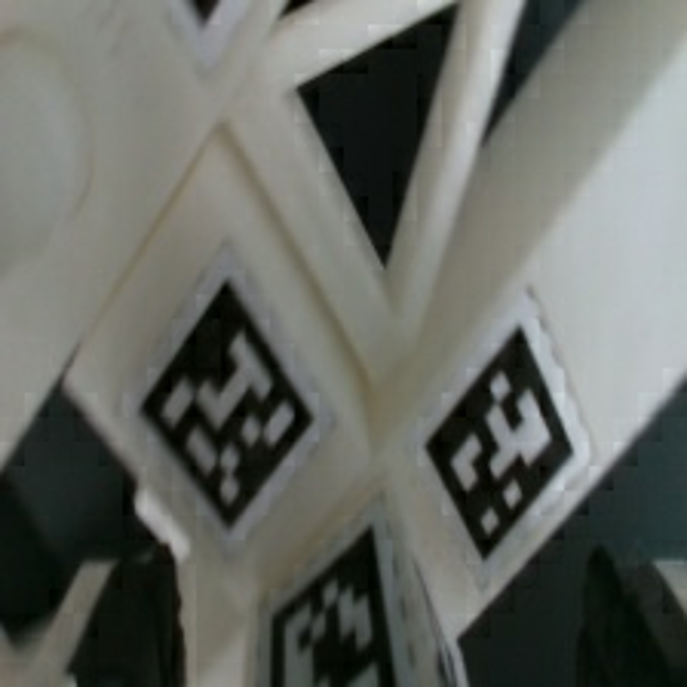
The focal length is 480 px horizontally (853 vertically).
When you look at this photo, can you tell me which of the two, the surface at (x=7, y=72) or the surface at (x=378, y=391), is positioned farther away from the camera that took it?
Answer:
the surface at (x=378, y=391)
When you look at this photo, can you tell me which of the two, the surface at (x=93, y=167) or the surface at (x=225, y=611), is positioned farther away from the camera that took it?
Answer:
the surface at (x=225, y=611)
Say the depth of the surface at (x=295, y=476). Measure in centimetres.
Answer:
8.6 cm
